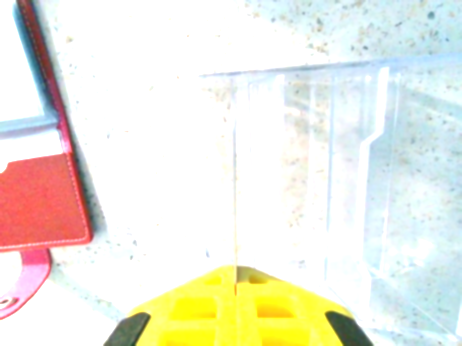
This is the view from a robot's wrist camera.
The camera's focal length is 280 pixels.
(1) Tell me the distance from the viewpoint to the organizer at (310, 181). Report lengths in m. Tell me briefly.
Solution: Approximately 0.160 m.
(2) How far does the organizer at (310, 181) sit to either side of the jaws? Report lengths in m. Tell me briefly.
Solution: 0.043 m right, roughly.
